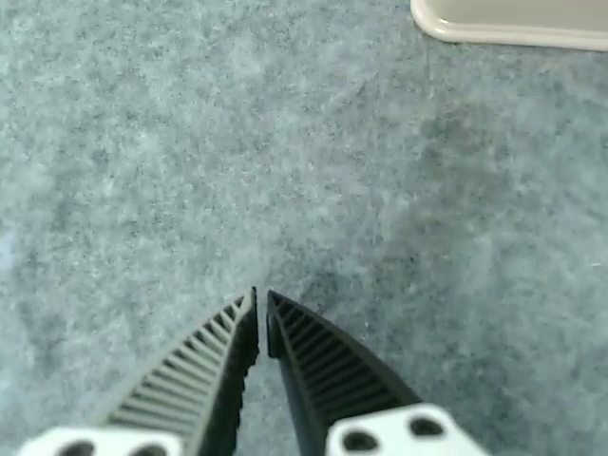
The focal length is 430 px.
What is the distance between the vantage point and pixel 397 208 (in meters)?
0.170

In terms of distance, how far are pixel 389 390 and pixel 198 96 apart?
0.148 m

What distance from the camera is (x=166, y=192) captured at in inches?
7.19

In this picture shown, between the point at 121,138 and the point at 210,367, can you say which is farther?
the point at 121,138

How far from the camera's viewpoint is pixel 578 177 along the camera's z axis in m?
0.167

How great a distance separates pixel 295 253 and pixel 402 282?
43 mm

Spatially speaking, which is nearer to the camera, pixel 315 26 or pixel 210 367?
pixel 210 367

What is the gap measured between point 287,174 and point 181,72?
6.6 centimetres

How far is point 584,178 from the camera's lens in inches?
6.57

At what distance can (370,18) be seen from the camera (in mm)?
185

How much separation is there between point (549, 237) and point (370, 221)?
0.067 m

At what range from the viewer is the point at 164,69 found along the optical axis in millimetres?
192

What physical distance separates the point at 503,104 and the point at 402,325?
3.82 inches

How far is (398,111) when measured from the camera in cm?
17.7

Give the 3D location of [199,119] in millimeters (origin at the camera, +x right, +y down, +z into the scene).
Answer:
(-42, -46, 186)

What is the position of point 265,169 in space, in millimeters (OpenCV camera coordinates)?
(-13, -23, 179)

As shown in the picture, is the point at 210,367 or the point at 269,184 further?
the point at 269,184

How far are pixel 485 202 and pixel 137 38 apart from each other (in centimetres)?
16.7

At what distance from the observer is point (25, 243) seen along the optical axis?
183 millimetres

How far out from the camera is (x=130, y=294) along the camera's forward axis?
0.580ft

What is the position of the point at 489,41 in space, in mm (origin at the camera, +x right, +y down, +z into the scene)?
(79, -75, 178)
